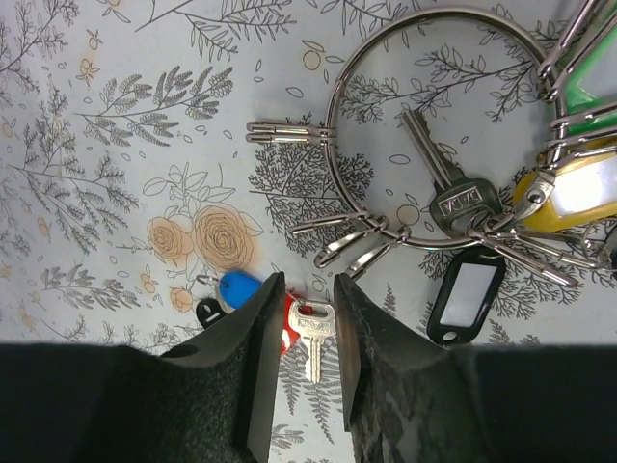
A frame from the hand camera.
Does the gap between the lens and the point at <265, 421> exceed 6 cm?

Yes.

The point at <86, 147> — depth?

22 cm.

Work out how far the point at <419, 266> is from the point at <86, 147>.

20 cm.

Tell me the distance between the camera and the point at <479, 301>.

15 cm.

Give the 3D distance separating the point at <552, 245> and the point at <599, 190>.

2 cm.

